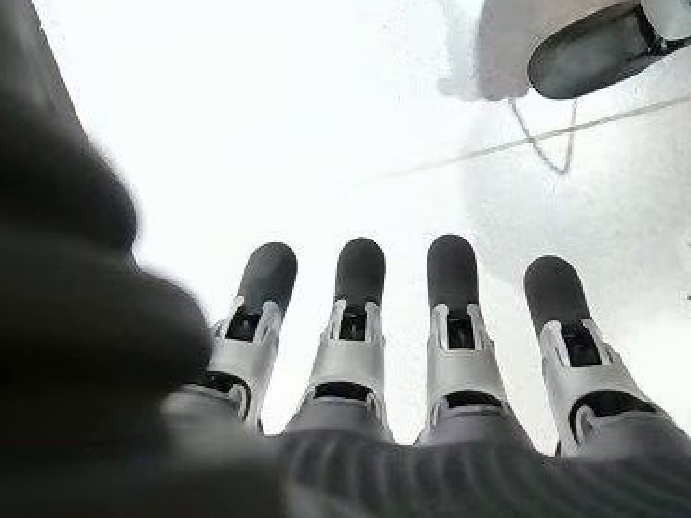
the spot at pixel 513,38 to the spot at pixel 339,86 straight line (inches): 6.9
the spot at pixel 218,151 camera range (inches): 25.1
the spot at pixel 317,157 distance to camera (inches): 23.8
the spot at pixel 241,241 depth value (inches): 25.9
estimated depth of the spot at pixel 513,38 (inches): 20.1
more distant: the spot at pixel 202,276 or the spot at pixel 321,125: spot at pixel 202,276
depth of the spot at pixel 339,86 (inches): 22.7
